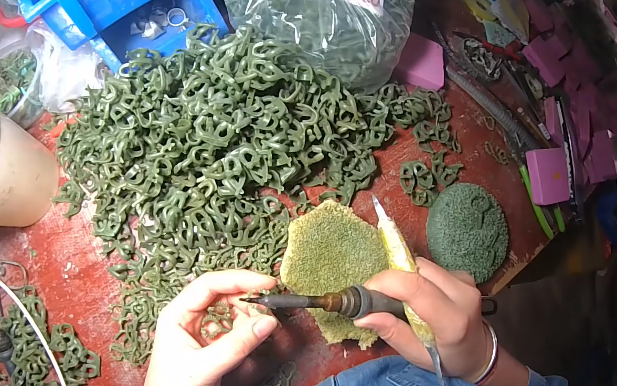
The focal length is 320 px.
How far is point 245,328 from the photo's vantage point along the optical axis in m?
0.192

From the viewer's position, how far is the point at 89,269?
0.259 metres

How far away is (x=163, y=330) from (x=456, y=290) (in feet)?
0.696

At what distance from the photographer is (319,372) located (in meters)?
0.274

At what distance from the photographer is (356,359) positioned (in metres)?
0.283

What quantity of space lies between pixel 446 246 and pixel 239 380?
24.1cm

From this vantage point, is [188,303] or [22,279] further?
[22,279]

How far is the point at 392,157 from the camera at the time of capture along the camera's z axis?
33.5 cm

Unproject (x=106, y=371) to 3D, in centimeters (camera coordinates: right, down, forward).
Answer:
(-19.7, 17.2, 23.7)

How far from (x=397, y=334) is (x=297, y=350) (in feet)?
0.356

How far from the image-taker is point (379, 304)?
0.699 ft

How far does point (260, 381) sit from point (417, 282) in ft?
0.577

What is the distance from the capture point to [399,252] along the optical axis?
0.225 m

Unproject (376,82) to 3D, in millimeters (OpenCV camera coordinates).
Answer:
(72, -114, 315)

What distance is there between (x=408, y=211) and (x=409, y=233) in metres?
0.023

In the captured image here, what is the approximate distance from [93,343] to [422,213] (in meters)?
0.366

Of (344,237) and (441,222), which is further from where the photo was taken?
(441,222)

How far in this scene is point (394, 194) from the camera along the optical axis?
0.326m

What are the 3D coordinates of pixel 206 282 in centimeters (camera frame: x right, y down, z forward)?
(-7.0, 6.1, 20.8)

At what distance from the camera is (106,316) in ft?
0.824

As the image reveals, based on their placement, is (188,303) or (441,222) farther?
(441,222)
